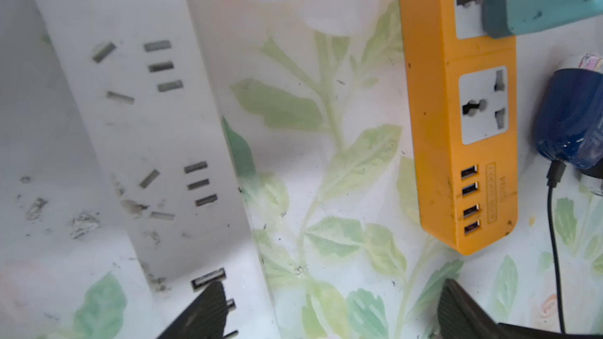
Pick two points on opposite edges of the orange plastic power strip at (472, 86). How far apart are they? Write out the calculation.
Physical span ~ 5.8 cm
Edges: (408, 91), (515, 84)
Apparent span = sqrt((515 - 408)**2 + (91 - 84)**2) = 107 px
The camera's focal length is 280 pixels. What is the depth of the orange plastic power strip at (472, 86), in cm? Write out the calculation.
Depth = focal length * physical span / apparent span = 280 * 5.8 / 107 = 15.2 cm
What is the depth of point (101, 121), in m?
0.090
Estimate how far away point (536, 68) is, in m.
0.202
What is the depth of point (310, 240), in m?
0.153
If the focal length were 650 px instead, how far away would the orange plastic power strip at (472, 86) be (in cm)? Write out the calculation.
Depth = focal length * physical span / apparent span = 650 * 5.8 / 107 = 35.2 cm
